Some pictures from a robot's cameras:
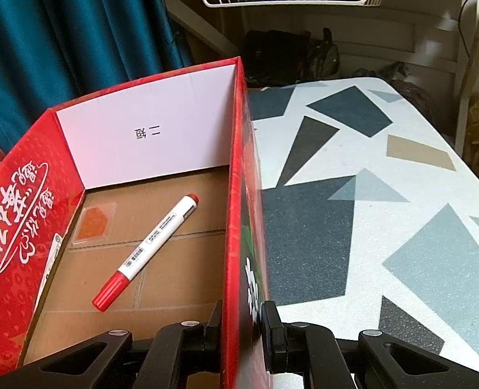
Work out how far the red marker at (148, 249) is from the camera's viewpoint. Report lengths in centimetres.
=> 28.6
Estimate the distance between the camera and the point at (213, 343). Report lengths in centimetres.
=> 9.0
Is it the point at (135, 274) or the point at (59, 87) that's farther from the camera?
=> point at (59, 87)
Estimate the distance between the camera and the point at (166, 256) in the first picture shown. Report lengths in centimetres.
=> 29.3
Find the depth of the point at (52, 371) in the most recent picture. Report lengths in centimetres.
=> 6.2
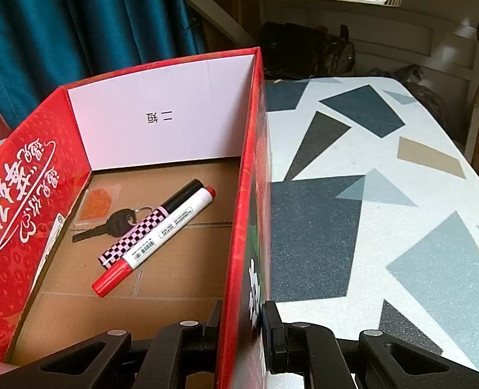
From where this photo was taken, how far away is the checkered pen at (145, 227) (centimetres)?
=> 28.8
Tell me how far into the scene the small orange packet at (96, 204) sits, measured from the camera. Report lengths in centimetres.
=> 34.4
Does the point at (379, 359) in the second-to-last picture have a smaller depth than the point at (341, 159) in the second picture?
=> yes
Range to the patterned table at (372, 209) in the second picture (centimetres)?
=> 29.7
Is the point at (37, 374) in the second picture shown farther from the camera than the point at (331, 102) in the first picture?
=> no
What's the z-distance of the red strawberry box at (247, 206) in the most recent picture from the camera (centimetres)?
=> 12.8
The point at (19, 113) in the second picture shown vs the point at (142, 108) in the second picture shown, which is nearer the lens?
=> point at (142, 108) in the second picture shown
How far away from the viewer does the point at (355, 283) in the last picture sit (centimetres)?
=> 24.1
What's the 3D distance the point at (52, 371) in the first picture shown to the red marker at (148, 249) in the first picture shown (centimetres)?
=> 22.7
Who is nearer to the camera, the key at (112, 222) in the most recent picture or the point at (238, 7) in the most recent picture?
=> key at (112, 222) in the most recent picture
